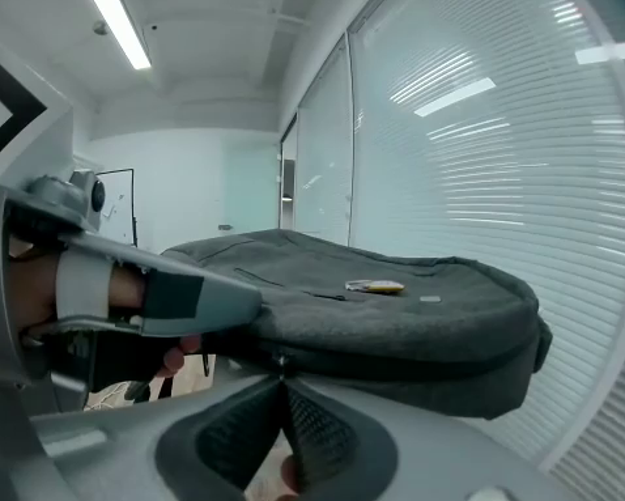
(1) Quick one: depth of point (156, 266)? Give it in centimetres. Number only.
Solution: 5.8
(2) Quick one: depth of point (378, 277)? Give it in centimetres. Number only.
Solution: 29.1
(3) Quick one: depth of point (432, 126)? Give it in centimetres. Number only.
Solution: 63.3
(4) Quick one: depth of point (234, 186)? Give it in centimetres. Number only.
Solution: 276.9
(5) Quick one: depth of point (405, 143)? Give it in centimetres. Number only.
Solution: 75.8
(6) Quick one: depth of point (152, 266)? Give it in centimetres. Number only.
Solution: 5.7
